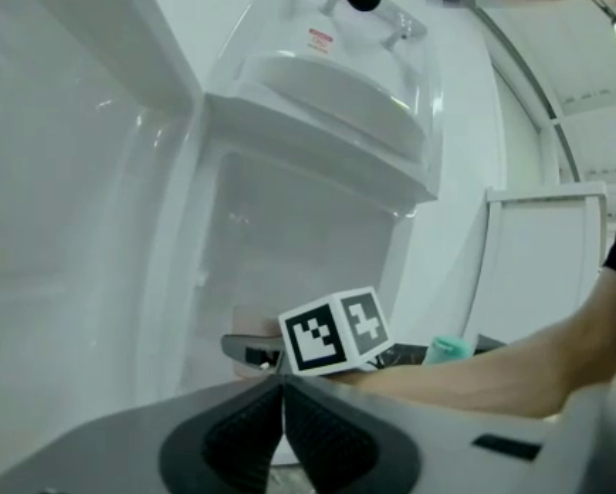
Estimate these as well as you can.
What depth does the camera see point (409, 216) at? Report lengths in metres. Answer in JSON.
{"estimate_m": 0.295}

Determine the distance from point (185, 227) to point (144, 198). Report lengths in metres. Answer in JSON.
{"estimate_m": 0.057}

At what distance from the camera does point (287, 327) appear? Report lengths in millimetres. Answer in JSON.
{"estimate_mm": 189}

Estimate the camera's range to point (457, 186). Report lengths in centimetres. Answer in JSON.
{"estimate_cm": 69.9}

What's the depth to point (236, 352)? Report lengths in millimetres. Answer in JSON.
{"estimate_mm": 240}

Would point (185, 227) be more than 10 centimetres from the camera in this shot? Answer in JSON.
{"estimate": true}

